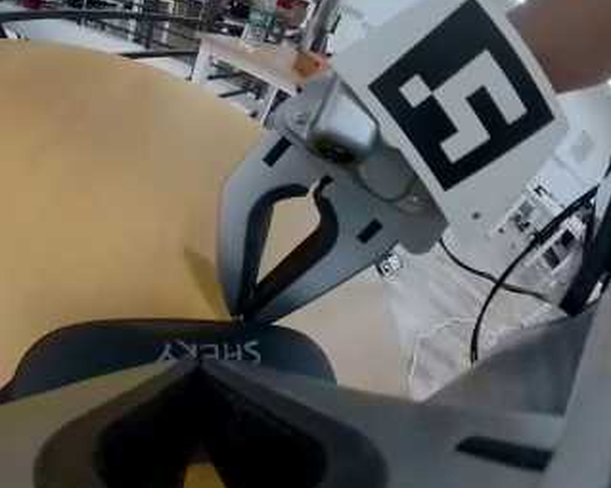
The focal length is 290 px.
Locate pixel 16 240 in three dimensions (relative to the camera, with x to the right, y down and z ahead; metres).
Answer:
(-0.198, 0.001, 0.134)

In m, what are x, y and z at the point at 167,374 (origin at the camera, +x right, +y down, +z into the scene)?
(-0.044, 0.046, 0.087)

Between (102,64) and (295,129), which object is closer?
(295,129)

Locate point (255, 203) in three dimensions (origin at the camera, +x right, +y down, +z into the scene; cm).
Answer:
(-2.7, -2.2, 15.8)

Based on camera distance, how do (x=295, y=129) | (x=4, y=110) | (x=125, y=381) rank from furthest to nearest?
(x=4, y=110), (x=295, y=129), (x=125, y=381)

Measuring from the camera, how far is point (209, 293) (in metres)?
0.209

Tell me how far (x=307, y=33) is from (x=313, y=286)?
2.692m

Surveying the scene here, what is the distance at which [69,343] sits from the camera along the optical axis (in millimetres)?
98

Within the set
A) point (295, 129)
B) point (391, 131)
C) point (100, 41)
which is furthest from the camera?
point (100, 41)

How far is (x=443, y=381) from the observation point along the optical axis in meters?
1.657

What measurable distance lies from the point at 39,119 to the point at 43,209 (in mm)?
162

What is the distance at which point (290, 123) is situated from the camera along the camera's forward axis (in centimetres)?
13.8

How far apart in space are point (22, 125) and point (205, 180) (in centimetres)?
22.7

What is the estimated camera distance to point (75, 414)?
5.0cm

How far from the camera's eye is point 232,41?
3.683ft

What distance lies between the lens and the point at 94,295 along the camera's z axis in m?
0.153

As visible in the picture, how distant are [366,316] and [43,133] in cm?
39.5

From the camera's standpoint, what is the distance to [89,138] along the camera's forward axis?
24.1 cm

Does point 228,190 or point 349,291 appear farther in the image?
point 349,291

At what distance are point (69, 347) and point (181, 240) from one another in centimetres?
13.9

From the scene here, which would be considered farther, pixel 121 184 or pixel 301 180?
pixel 121 184

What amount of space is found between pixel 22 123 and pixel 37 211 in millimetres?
155

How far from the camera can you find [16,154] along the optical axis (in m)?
0.172
